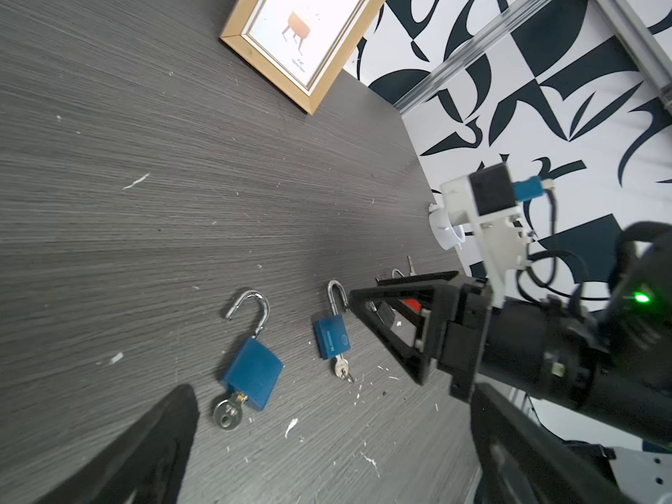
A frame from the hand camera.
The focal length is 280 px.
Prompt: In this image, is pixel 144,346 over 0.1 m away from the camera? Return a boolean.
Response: True

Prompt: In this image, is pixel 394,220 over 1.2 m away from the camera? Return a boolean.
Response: False

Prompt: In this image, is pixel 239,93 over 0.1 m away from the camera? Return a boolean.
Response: True

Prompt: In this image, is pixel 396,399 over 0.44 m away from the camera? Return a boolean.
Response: False

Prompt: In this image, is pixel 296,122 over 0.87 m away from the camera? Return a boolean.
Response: False

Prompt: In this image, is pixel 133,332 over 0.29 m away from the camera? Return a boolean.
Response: False

